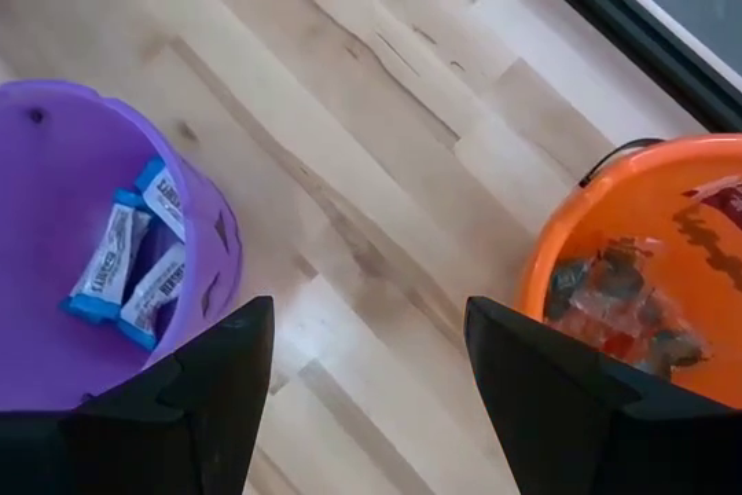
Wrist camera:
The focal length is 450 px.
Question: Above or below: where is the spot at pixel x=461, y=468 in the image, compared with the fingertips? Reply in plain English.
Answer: In the image, the spot at pixel x=461, y=468 is below the fingertips.

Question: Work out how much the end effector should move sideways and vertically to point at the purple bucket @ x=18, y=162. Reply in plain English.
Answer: Needs 8.3 inches left and 0.2 inches up to point at the purple bucket @ x=18, y=162.

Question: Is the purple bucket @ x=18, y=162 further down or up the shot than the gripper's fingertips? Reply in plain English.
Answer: The purple bucket @ x=18, y=162 is further up in the shot.

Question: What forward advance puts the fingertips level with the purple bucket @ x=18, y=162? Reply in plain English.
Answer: Around 7.0 inches to go.

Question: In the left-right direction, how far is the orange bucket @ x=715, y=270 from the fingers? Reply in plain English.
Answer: My estimate is 8.5 inches right.

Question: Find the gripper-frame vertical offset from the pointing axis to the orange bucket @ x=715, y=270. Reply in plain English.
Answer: For the arm to point straight at the orange bucket @ x=715, y=270, its up/down shift in gripper coordinates is 2.1 inches down.

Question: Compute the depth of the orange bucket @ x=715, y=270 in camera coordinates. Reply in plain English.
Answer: Close to 10.4 inches.

